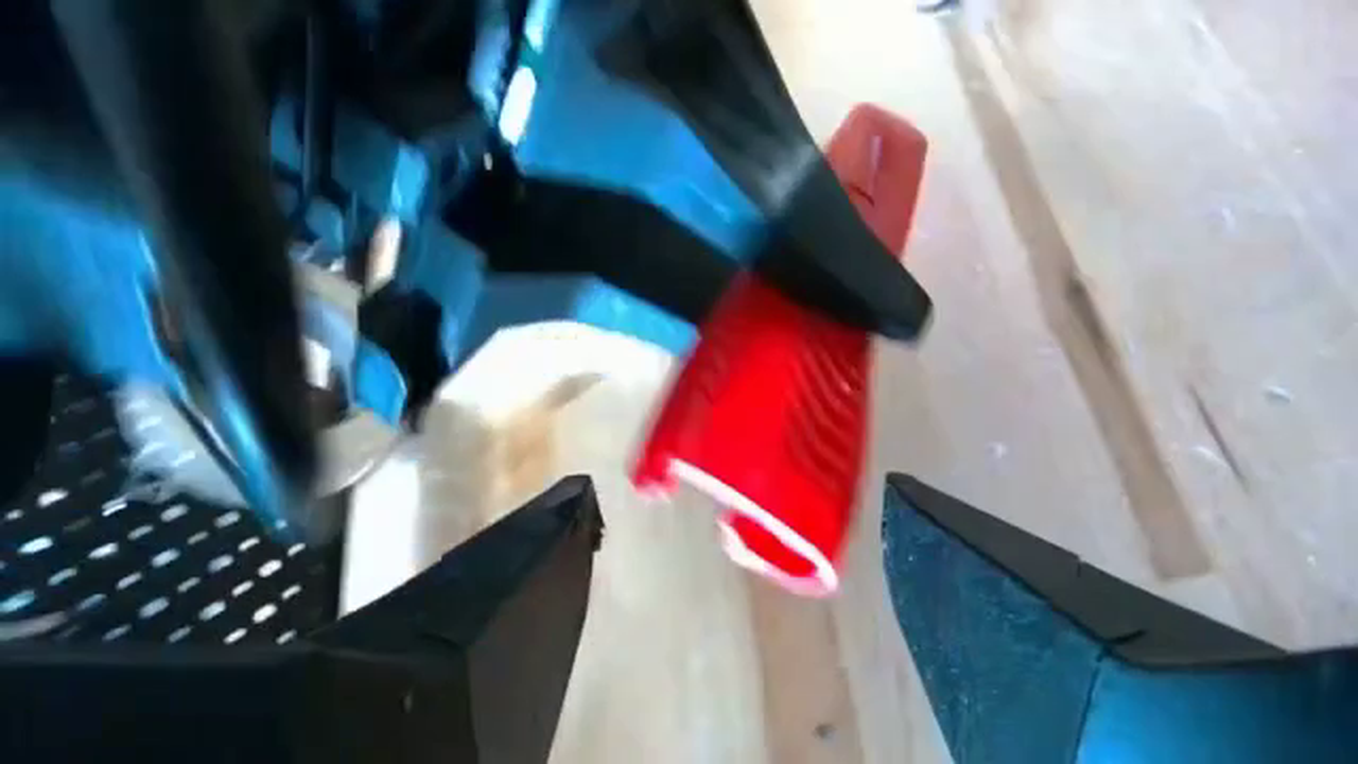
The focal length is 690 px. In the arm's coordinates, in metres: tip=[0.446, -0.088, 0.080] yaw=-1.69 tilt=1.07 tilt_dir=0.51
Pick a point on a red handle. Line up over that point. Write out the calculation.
Red handle: pixel (781, 425)
Going straight down, the gripper lands at: (747, 507)
Gap right in the image ≈ 0.012 m
Gap up in the image ≈ 0.009 m
Image right, in the arm's axes = (cos(yaw), sin(yaw)) = (cos(-1.69), sin(-1.69)) = (-0.119, -0.993)
Image up, in the arm's axes = (-sin(yaw), cos(yaw)) = (0.993, -0.119)
Move = gap right · image right + gap up · image up = 0.012 · (-0.119, -0.993) + 0.009 · (0.993, -0.119) = (0.008, -0.013) m
New position = tip + move = (0.446, -0.088) + (0.008, -0.013) = (0.454, -0.101) m
Length of the move = √(0.008² + (-0.013)²) = 0.015 m
Lined up to begin with (within 0.02 m)? 0.015 < 0.02, so yes
